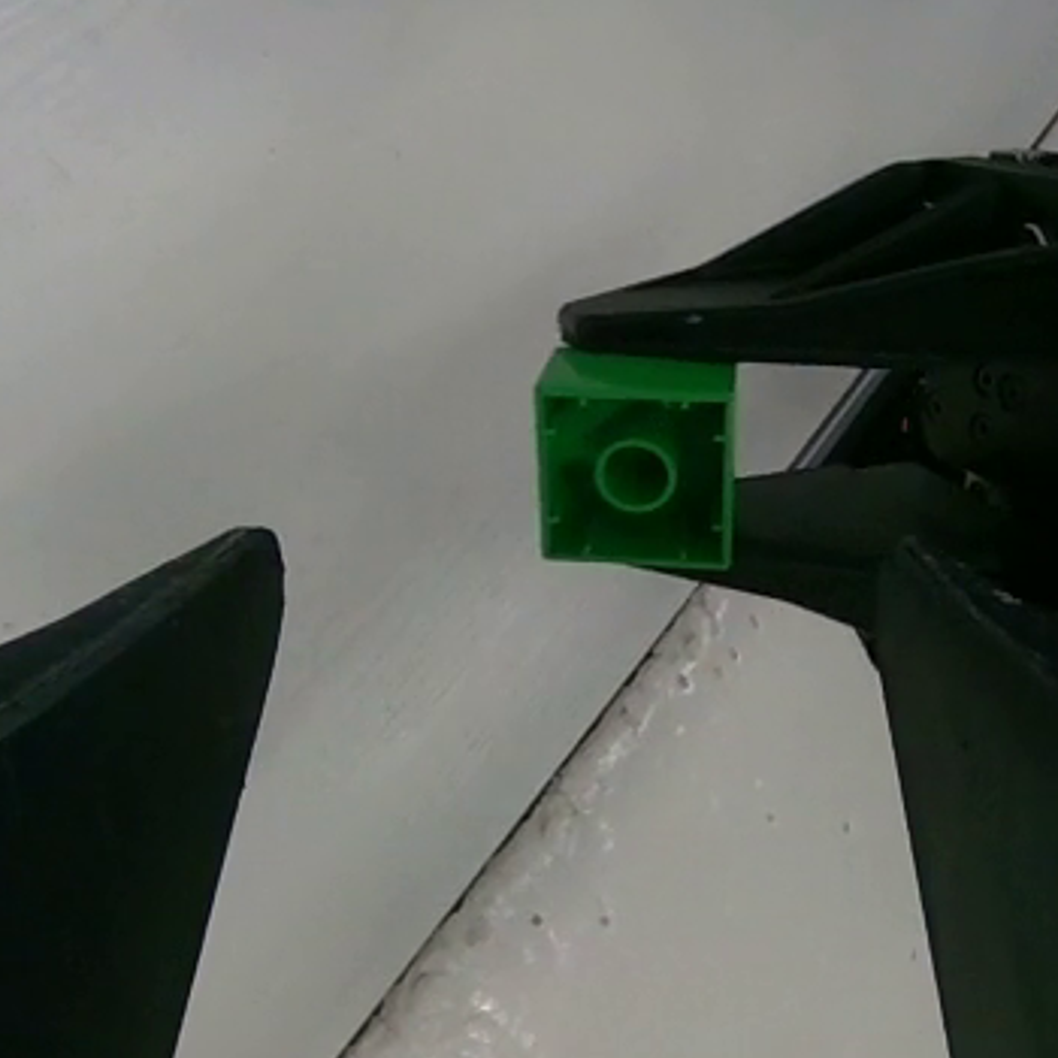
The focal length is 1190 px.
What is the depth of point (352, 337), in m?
0.38
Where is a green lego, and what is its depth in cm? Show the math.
Pixel: (636, 433)
Endpoints: (634, 358), (634, 563)
Apparent size = 563 - 358 = 205 px
Actual size ≈ 3.4 cm
Depth = focal length × actual size / apparent size = 1190 × 3.4 / 205 = 19.7 cm
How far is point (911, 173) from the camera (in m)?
0.21
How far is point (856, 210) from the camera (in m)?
0.21
